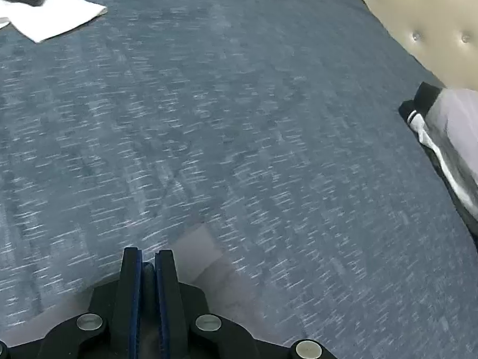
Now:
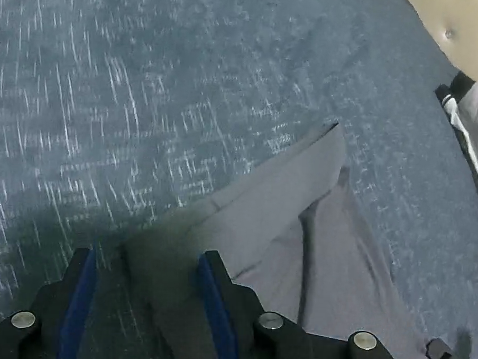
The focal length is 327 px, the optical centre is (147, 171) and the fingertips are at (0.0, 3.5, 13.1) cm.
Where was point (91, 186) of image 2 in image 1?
out of view
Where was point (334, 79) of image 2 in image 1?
[240, 155]
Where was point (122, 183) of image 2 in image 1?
[4, 307]
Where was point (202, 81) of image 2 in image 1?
[72, 208]
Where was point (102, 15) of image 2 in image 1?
out of view
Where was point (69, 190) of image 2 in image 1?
out of view
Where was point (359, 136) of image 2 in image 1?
[268, 212]
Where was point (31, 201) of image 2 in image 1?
out of view
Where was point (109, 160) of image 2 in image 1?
out of view
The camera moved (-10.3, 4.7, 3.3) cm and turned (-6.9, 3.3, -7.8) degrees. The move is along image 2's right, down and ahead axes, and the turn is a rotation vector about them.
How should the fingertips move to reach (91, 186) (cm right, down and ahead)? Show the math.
In image 1: out of view, so can't triangulate
Estimated depth ≈ 15.1 cm
Right of the camera = (x − centre x) × depth / focal length = (91 − 147) × 15.1 / 327 = -2.6 cm
Down from the camera = (y − centre y) × depth / focal length = (186 − 171) × 15.1 / 327 = 0.7 cm
From the fingertips = (right, down, depth) − fingertips = (-2.6, 0.7, 15.1) − (0.0, 3.5, 13.1) = (-2.6, -2.8, 2.0) cm
Between the fingers? no
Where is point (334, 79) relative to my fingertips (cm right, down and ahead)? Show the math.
In image 1: (240, 155)
Lens distortion: too large to triangulate
Estimated depth ≈ 26.8 cm
Right of the camera ≈ 18.0 cm
Down from the camera ≈ -8.8 cm
From the fingertips = (right, down, depth) − fingertips = (18.0, -8.8, 26.8) − (0.0, 3.5, 13.1) = (18.0, -12.3, 13.7) cm
Between the fingers? no
